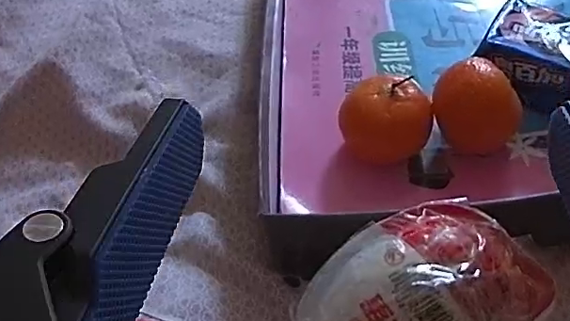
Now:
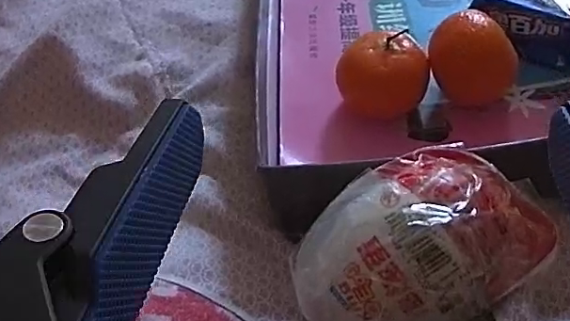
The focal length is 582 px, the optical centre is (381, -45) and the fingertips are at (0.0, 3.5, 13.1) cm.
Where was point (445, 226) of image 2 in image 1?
[448, 287]
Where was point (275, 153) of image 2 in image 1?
[276, 196]
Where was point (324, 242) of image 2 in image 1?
[325, 295]
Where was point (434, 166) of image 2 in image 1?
[437, 223]
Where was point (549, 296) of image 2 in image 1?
out of view
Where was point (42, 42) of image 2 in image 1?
[41, 67]
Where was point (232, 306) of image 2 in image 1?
out of view
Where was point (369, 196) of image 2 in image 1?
[372, 251]
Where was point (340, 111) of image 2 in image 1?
[341, 153]
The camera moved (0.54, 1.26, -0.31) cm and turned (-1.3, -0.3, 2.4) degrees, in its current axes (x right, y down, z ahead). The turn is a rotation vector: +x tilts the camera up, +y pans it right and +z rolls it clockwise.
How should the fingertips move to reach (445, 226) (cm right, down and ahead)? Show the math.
Match in image 1: (448, 287)
Lens distortion: too large to triangulate
Depth by eye ≈ 13.9 cm
Right of the camera ≈ 1.6 cm
Down from the camera ≈ 7.1 cm
From the fingertips = (right, down, depth) − fingertips = (1.6, 7.1, 13.9) − (0.0, 3.5, 13.1) = (1.6, 3.6, 0.8) cm
Is that point where the fingertips would close? no
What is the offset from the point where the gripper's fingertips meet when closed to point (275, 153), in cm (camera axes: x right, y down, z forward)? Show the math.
Match in image 1: (276, 196)
Lens distortion: too large to triangulate
Depth by eye ≈ 20.4 cm
Right of the camera ≈ -3.9 cm
Down from the camera ≈ 7.3 cm
From the fingertips = (right, down, depth) − fingertips = (-3.9, 7.3, 20.4) − (0.0, 3.5, 13.1) = (-3.9, 3.8, 7.3) cm
Is that point where the fingertips would close? no
